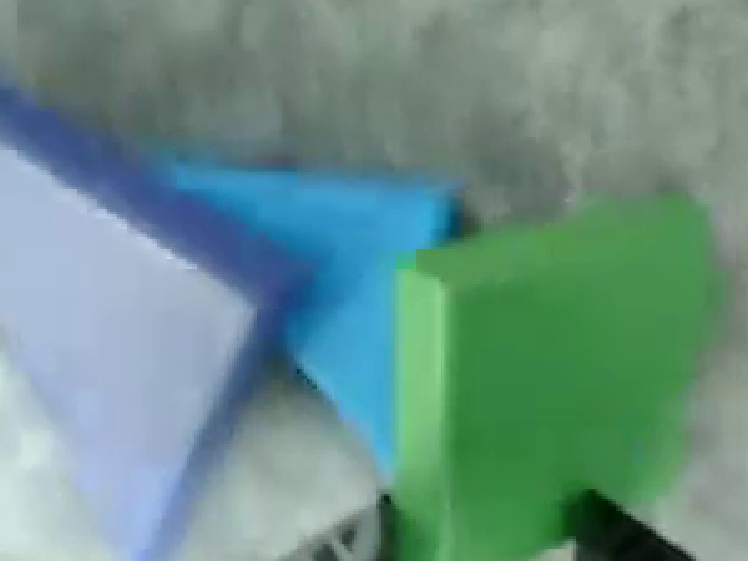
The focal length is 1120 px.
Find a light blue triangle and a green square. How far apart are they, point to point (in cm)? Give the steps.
Light blue triangle: at (355, 225), depth: about 12.1 cm
Green square: at (549, 337), depth: about 11.2 cm
Gap in the image plane: about 2.4 cm
Depth gap = 12.1 - 11.2 = 0.9 cm
Distance = sqrt(gap in the image plane^2 + depth gap^2) = sqrt(2.4^2 + 0.9^2) = 2.6 cm
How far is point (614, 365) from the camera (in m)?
0.12
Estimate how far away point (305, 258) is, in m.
0.12
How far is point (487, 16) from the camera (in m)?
0.12
